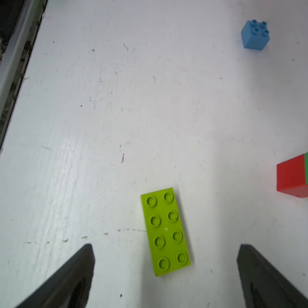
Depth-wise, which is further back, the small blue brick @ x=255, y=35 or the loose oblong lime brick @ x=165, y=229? small blue brick
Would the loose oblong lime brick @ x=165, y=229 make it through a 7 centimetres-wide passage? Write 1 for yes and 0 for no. 1
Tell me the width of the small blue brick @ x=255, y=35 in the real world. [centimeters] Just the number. 4.2
